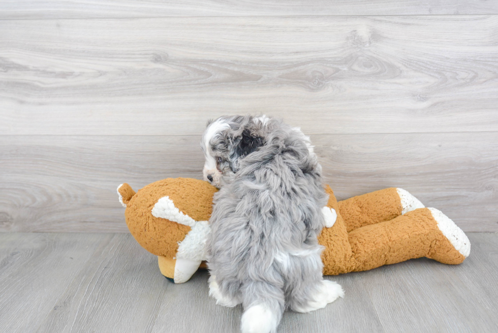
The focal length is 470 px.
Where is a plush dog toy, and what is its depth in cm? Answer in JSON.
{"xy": [341, 234], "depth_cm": 70.9}
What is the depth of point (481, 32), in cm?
76.5
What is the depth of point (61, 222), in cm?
87.9
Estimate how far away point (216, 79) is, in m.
0.79
